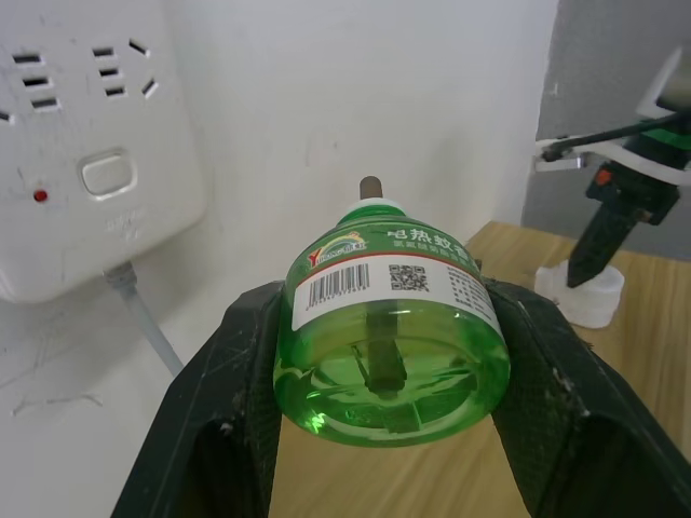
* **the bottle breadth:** 4.7 centimetres.
